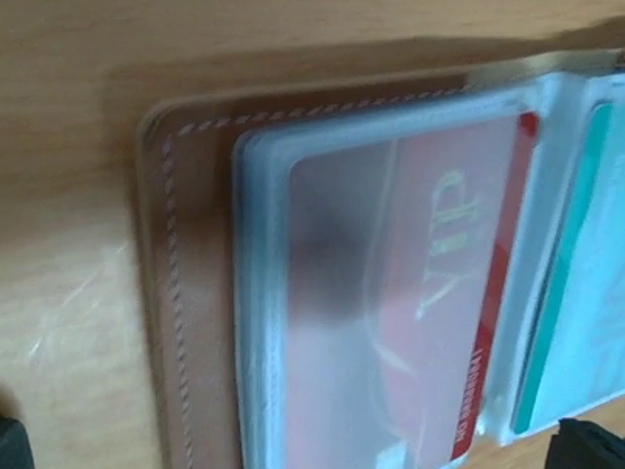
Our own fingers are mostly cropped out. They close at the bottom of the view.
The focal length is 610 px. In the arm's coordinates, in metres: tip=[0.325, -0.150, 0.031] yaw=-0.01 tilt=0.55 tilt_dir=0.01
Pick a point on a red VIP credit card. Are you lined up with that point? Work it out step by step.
Red VIP credit card: at (398, 222)
Where the gripper would land: (241, 395)
Offset right in the picture ≈ 0.029 m
Offset up in the picture ≈ 0.029 m
Picture right, in the arm's axes = (cos(yaw), sin(yaw)) = (cos(-0.01), sin(-0.01)) = (1.000, -0.010)
Picture up, in the arm's axes = (-sin(yaw), cos(yaw)) = (0.010, 1.000)
Move = offset right × picture right + offset up × picture up = 0.029 × (1.000, -0.010) + 0.029 × (0.010, 1.000) = (0.029, 0.029) m
Goal = tip + move = (0.325, -0.150) + (0.029, 0.029) = (0.354, -0.121) m
Length of the move = √(0.029² + 0.029²) = 0.041 m
Lined up (within 0.02 m)? 0.041 ≥ 0.02, so no
